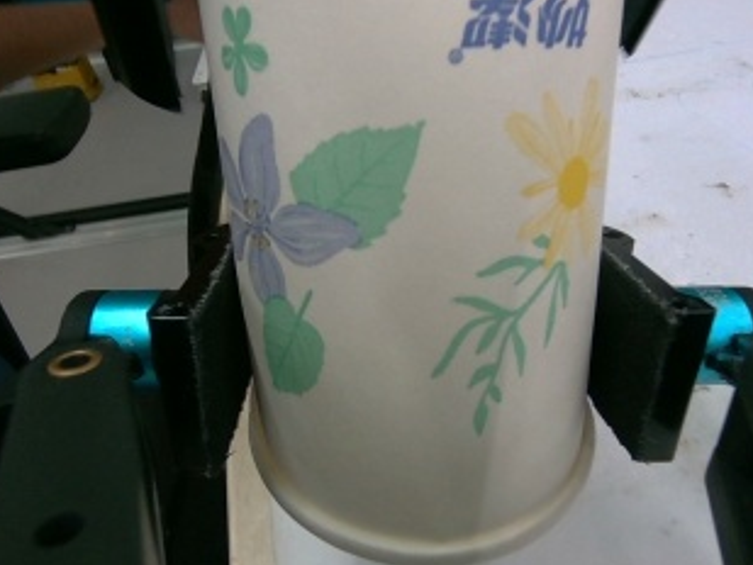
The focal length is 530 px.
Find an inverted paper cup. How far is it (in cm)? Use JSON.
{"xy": [403, 239], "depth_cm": 6.9}
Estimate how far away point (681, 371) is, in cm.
7.2
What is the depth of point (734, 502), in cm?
6.9
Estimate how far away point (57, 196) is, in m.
1.945
